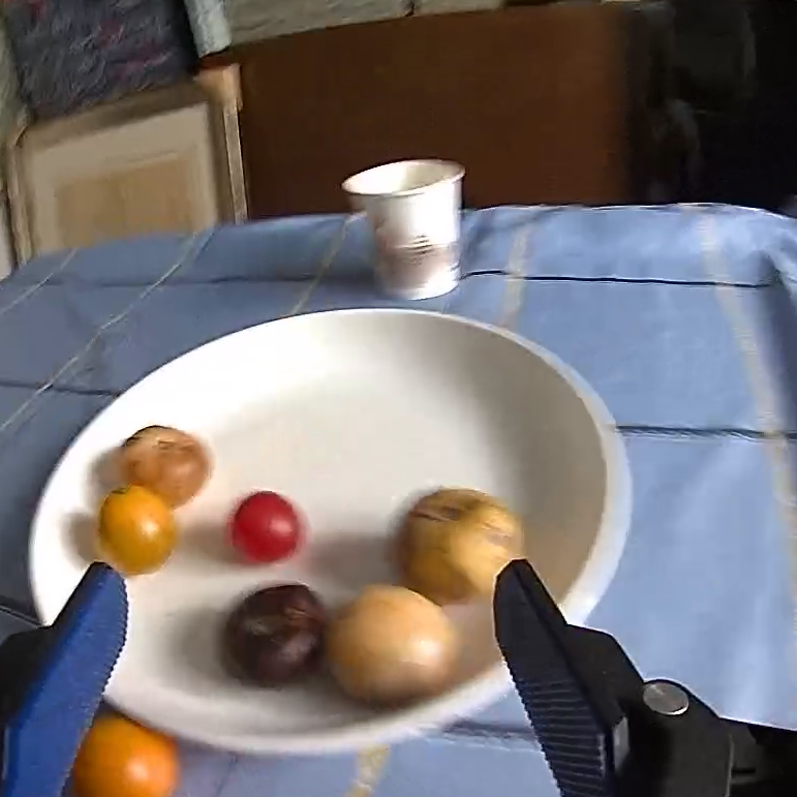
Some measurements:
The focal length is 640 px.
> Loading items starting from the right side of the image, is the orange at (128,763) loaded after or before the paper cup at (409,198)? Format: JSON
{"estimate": "after"}
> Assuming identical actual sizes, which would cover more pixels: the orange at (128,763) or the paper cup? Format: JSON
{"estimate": "the orange"}
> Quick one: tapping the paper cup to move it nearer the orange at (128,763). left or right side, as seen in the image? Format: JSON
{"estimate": "right"}
